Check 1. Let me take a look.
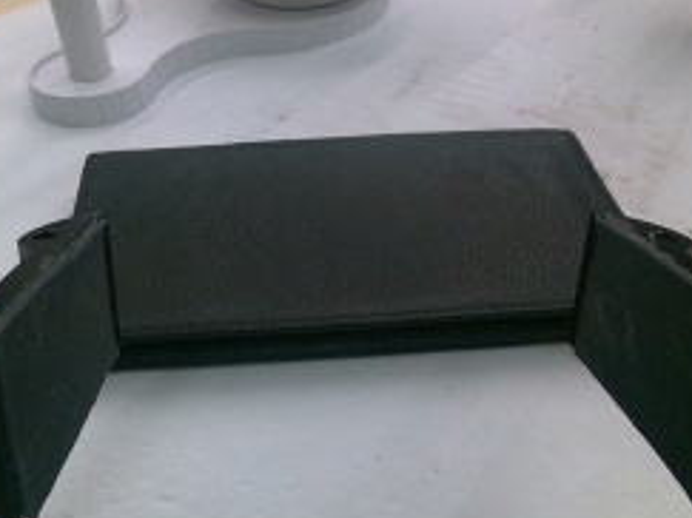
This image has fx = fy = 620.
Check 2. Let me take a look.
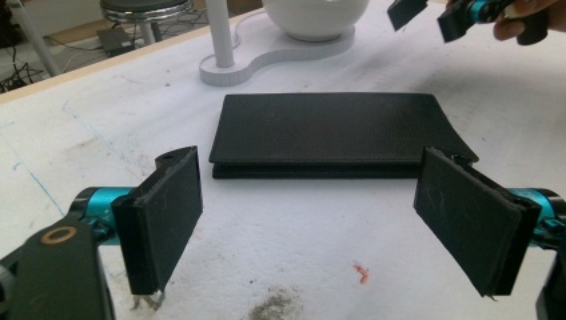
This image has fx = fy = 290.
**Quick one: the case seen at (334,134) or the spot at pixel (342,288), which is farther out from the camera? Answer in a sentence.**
Of the spot at pixel (342,288) and the case seen at (334,134), the more distant from the viewpoint is the case seen at (334,134).

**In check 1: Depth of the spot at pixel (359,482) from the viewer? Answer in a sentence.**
By my estimate, the spot at pixel (359,482) is 16.2 cm from the camera.

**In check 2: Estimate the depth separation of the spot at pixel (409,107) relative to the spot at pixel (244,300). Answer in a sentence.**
Behind the spot at pixel (244,300), at a greater camera distance, sits the spot at pixel (409,107), by 10.2 cm.

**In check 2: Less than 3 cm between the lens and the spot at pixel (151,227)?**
No

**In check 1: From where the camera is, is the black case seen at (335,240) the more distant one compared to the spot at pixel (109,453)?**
Yes

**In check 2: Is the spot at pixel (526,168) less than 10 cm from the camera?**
No

